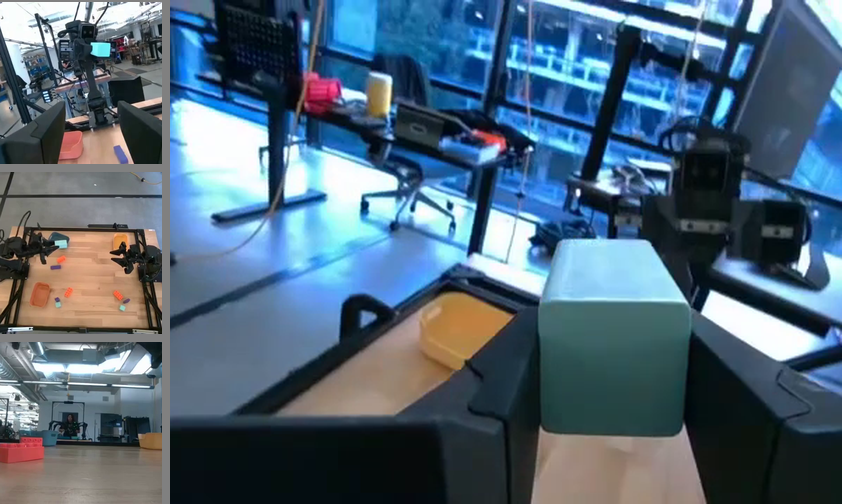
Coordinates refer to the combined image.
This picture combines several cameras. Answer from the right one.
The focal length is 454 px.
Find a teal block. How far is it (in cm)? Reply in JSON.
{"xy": [610, 336], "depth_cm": 8.9}
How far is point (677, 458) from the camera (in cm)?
59.5
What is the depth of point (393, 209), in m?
3.491
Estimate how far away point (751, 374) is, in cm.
7.2
